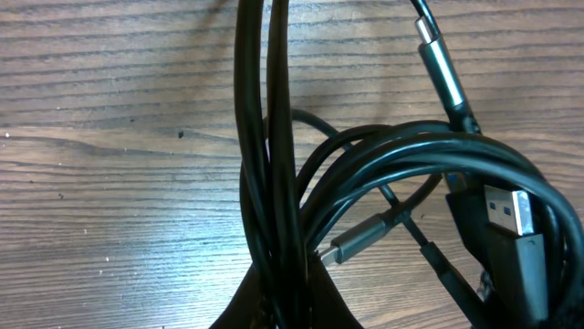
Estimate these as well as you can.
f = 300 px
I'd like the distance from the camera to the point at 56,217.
Looking through the camera, the point at 56,217 is about 17.2cm away.
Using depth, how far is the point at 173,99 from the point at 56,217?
The actual distance between the point at 173,99 and the point at 56,217 is close to 10.0cm.
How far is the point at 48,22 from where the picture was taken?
Judging by eye, the point at 48,22 is 14.0cm from the camera.
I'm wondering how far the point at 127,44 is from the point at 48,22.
The real-world distance between the point at 48,22 and the point at 127,44 is approximately 3.4cm.
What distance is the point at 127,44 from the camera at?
The point at 127,44 sits 14.9cm from the camera.
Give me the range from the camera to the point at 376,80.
The point at 376,80 lies at roughly 18.3cm from the camera.
